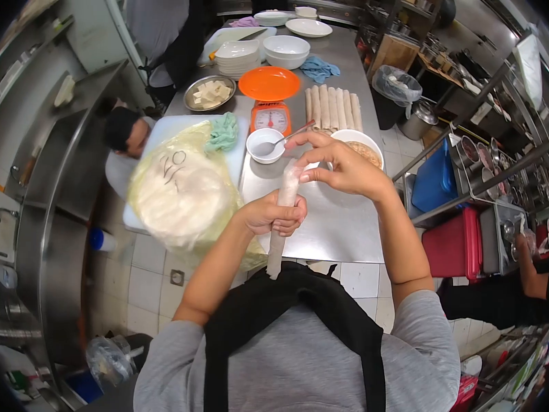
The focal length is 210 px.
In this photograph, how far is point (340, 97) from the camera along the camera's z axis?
2.090ft

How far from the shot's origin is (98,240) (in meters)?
1.084

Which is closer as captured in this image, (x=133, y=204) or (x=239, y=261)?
(x=239, y=261)

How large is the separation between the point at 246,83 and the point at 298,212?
394 millimetres

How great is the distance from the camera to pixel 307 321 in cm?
26.6

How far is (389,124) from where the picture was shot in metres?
1.734

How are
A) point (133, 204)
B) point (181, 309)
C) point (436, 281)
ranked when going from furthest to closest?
point (436, 281), point (133, 204), point (181, 309)

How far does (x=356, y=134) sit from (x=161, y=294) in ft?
4.991

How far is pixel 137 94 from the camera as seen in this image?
116.5 centimetres

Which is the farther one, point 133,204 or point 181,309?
point 133,204

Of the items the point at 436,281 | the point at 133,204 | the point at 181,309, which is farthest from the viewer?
the point at 436,281

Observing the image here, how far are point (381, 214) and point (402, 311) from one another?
0.504ft

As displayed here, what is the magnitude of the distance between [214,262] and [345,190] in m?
0.239

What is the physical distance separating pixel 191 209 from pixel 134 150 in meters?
0.414

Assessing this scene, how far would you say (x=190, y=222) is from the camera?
479mm

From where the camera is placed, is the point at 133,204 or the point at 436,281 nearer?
the point at 133,204

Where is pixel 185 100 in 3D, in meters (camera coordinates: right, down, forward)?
(-0.321, -0.381, 0.642)

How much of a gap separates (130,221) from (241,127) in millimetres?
437

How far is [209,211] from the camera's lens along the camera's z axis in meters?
0.480

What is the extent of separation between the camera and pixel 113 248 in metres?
1.285

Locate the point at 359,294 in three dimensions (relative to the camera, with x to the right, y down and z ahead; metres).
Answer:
(0.582, 0.609, 1.278)

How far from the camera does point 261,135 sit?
22.48 inches

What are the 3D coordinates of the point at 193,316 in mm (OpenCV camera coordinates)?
(-137, 186, 303)
